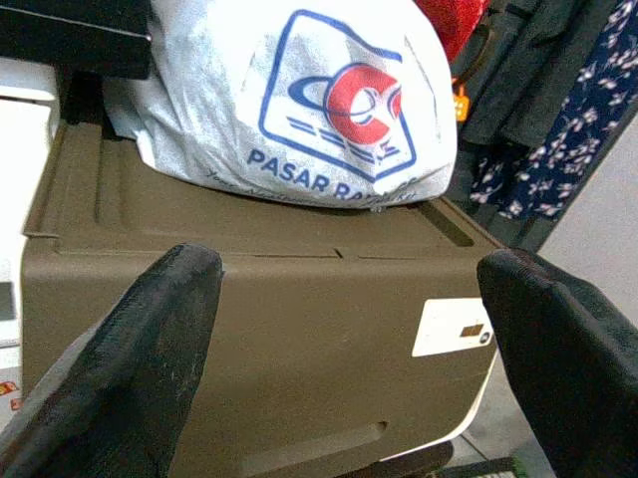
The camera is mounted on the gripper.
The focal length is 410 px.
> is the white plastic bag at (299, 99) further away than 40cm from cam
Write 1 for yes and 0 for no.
0
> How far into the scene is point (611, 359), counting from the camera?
6.0cm
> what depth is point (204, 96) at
29.1cm
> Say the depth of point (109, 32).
27.0cm
